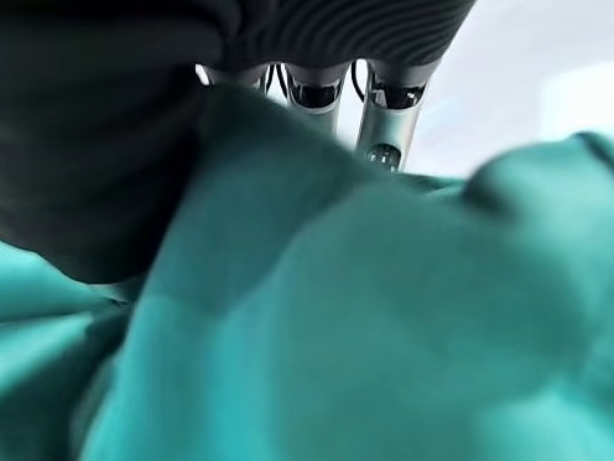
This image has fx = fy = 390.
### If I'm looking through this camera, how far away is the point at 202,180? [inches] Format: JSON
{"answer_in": 2.8}

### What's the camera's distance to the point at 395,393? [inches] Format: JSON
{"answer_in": 2.3}

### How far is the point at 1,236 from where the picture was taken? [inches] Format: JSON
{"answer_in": 2.6}

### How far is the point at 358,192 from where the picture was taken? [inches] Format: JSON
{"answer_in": 2.8}

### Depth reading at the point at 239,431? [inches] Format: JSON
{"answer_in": 2.3}

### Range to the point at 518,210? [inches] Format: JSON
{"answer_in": 3.0}

